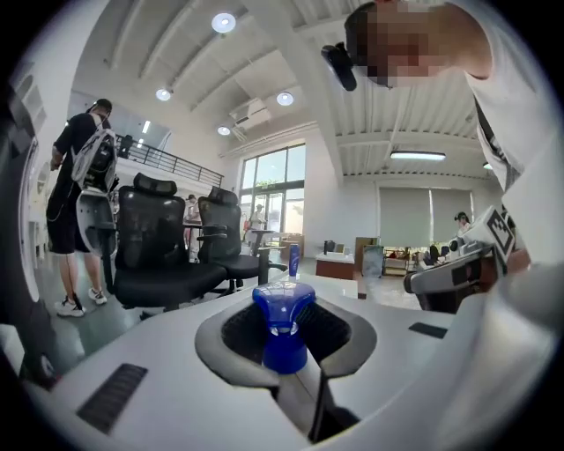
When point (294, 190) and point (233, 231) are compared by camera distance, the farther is point (294, 190).
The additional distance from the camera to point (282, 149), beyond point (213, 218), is 416 centimeters.
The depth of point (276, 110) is 446 centimeters.
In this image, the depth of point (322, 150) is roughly 431 centimeters.
